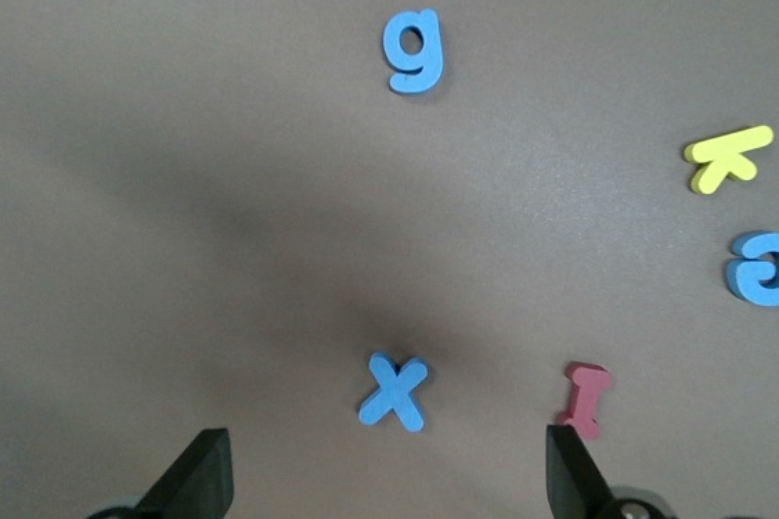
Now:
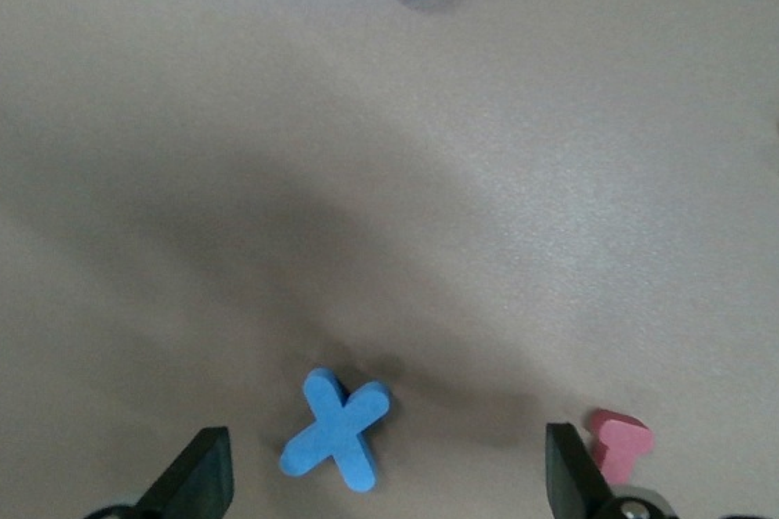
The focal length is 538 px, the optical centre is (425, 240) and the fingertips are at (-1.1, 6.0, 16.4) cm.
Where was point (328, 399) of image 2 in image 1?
[386, 371]
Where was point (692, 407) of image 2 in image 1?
[639, 354]
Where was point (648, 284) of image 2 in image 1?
[598, 271]
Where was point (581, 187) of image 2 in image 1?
[544, 210]
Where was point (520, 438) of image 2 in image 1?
[521, 386]
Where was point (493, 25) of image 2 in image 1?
[470, 107]
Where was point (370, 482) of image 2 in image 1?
[420, 425]
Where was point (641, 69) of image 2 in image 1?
[576, 124]
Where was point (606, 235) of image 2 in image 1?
[565, 241]
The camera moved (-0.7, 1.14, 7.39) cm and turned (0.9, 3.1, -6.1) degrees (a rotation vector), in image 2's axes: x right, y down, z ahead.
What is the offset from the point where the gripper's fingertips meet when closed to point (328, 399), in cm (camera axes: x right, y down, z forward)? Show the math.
In image 1: (386, 371)
Lens distortion: small
With the camera's turn undone = (386, 371) rotated by (-0.9, -3.1, 6.1) degrees = (342, 374)
Disparity in y = 374 - 399 = -25 px
Pixels from centre = 374 - 240 = 134 px
Depth = (focal length * move down - pixels from centre * move ahead) / disparity = (538 * 1.14 - 134 * 7.39) / (-25) = (613.32 - 990.26) / (-25) = -376.94 / (-25) = 15.1 cm
Right of the camera = (x - centre x) * depth / focal length = (328 - 425) * 15.1 / 538 = -2.7 cm
Down from the camera = (y - centre y) * depth / focal length = (399 - 240) * 15.1 / 538 = 4.5 cm
From the fingertips = (right, down, depth) - fingertips = (-2.7, 4.5, 15.1) - (-1.1, 6.0, 16.4) = (-1.6, -1.5, -1.3) cm
If I closed now, would that point be between the fingertips? maybe
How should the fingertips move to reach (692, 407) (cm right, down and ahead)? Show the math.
In image 1: (639, 354)
Lens distortion: small
With the camera's turn undone = (639, 354) rotated by (-0.9, -3.1, 6.1) degrees = (593, 381)
Disparity in x = 593 - 692 = -99 px
Pixels from centre = 593 - 425 = 168 px
Depth = (focal length * move right - pixels from centre * move ahead) / disparity = (538 * (-0.7) - 168 * 7.39) / (-99) = (-376.6 - 1241.52) / (-99) = -1618.12 / (-99) = 16.3 cm
Right of the camera = (x - centre x) * depth / focal length = (692 - 425) * 16.3 / 538 = 8.1 cm
Down from the camera = (y - centre y) * depth / focal length = (407 - 240) * 16.3 / 538 = 5.1 cm
From the fingertips = (right, down, depth) - fingertips = (8.1, 5.1, 16.3) - (-1.1, 6.0, 16.4) = (9.2, -0.9, -0.1) cm
If I closed now, would that point be between the fingertips? no
